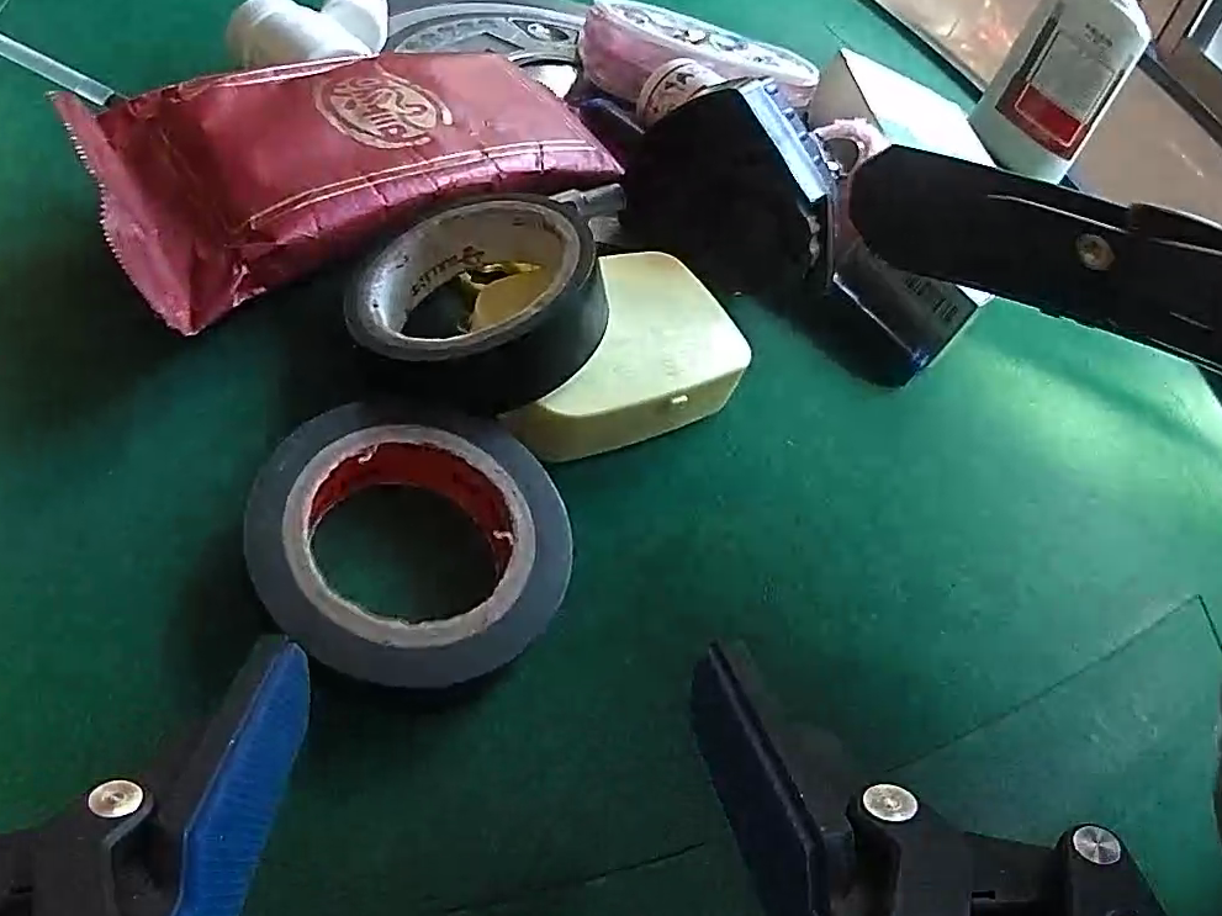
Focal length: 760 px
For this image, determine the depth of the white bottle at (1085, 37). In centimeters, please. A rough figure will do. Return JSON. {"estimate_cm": 30}
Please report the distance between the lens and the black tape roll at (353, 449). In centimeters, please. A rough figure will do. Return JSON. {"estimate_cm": 15}
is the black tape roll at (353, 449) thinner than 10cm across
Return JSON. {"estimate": true}
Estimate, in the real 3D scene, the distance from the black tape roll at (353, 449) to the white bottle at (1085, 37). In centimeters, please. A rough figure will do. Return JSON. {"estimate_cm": 48}
